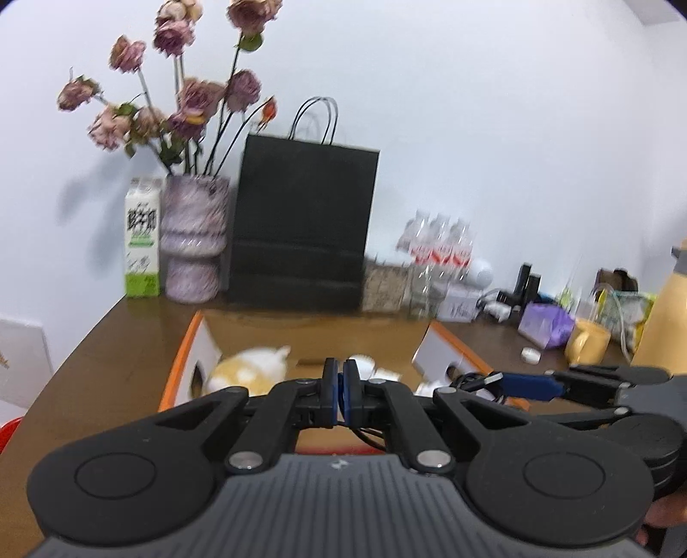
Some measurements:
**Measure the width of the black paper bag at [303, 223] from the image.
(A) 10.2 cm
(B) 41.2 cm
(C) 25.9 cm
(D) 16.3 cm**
(C) 25.9 cm

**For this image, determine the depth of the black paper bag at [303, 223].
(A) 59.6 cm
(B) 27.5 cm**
(A) 59.6 cm

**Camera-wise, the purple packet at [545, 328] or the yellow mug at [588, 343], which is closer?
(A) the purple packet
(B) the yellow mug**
(B) the yellow mug

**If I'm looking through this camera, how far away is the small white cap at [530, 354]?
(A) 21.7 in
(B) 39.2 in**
(A) 21.7 in

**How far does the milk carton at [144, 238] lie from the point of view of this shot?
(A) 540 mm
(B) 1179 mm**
(A) 540 mm

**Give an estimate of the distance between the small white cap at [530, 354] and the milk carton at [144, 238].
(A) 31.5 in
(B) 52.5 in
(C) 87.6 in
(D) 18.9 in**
(A) 31.5 in

